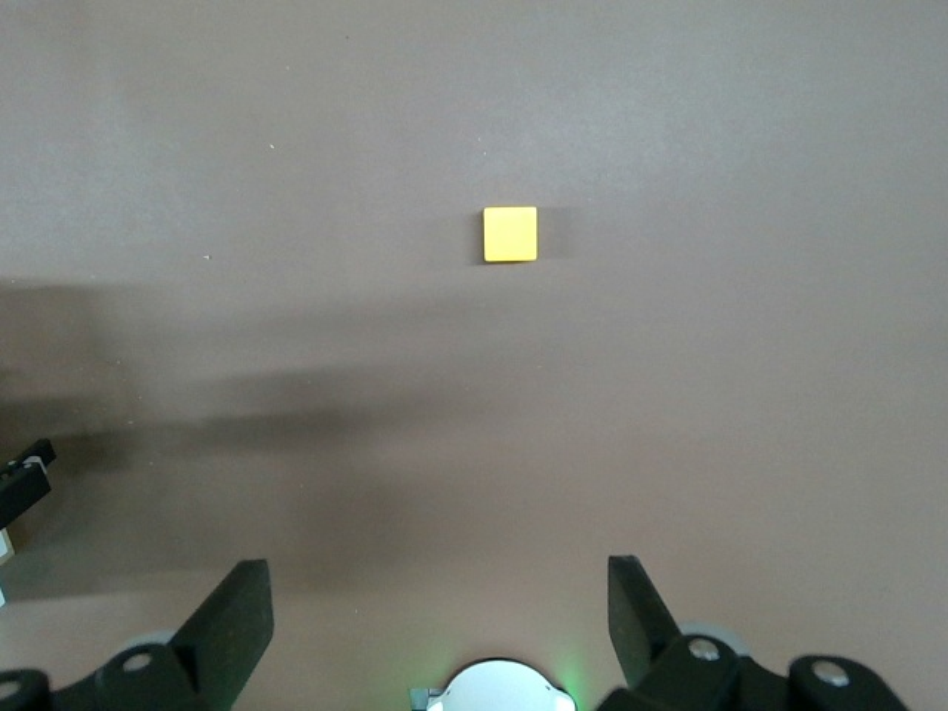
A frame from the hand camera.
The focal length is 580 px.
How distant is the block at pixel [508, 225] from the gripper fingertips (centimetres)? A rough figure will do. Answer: approximately 42 centimetres
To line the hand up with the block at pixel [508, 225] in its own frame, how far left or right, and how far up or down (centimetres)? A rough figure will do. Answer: 4 centimetres right / 14 centimetres up
